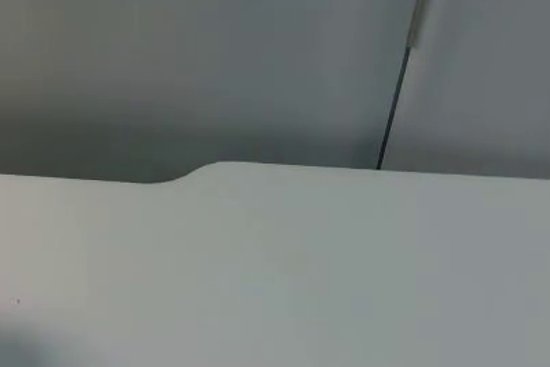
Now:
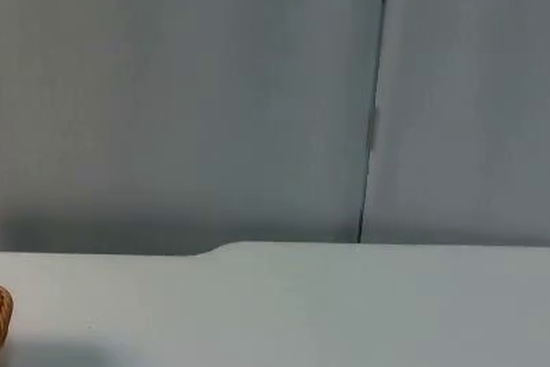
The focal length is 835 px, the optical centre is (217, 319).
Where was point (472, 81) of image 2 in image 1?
out of view
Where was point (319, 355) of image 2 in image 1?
[325, 357]
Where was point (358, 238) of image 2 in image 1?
[378, 161]
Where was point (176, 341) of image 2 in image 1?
[134, 329]
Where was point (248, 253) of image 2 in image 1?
[232, 180]
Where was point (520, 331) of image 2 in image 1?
out of view
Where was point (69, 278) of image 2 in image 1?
out of view
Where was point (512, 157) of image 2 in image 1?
out of view
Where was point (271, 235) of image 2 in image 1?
[264, 147]
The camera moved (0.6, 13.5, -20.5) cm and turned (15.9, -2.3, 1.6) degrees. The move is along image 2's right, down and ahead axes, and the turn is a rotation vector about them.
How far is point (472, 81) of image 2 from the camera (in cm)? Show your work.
Same point in image 1: out of view, so can't triangulate
Estimated depth: about 74.7 cm
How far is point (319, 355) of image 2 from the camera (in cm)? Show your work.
Same point in image 1: (325, 357)
Lens distortion: small
With the camera's turn undone = (325, 357) rotated by (-15.9, 2.3, -1.6) degrees = (371, 596)
Disparity in y = 596 - 355 = 241 px
Pixels from centre = 596 - 319 = 277 px
Depth = (focal length * move down - pixels from centre * move ahead) / disparity = (835 * 13.5 - 277 * (-20.5)) / 241 = (11272.5 - (-5678.5)) / 241 = 16951 / 241 = 70.3 cm
